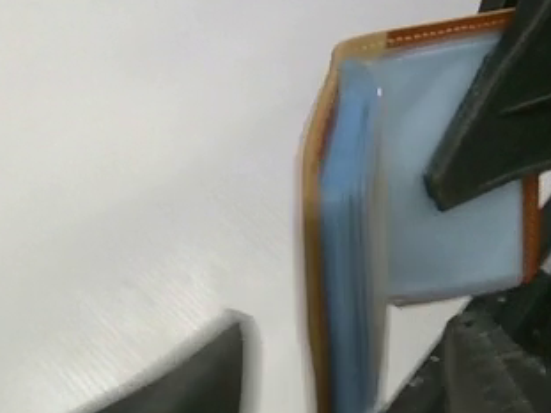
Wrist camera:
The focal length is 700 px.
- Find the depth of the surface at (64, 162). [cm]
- About 49.8 cm
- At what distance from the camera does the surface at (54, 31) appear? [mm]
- About 552 mm
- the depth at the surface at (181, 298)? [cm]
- About 47.3 cm
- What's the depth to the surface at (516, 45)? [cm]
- About 21.2 cm
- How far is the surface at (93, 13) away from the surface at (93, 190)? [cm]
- About 16.3 cm
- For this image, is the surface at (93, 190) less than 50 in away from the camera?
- Yes
